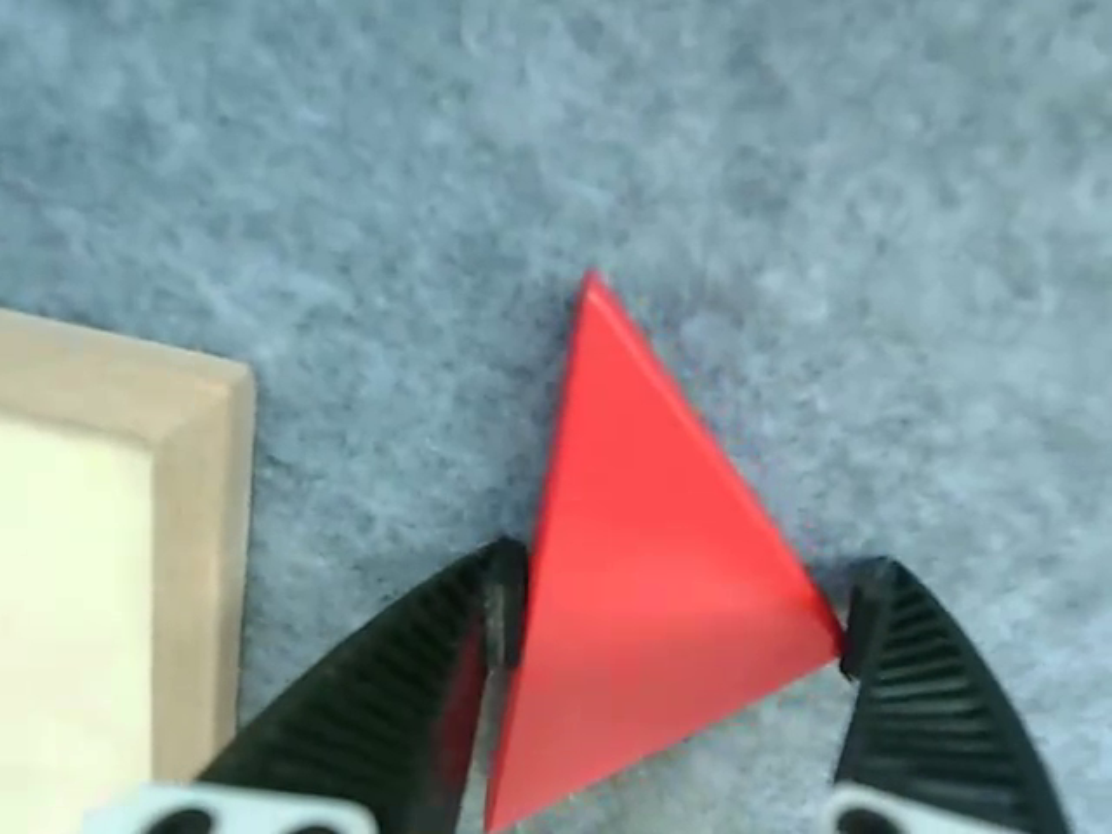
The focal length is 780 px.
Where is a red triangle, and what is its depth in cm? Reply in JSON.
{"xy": [678, 612], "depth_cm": 10.9}
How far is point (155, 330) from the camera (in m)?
0.10
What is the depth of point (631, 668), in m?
0.11
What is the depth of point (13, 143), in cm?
9.4
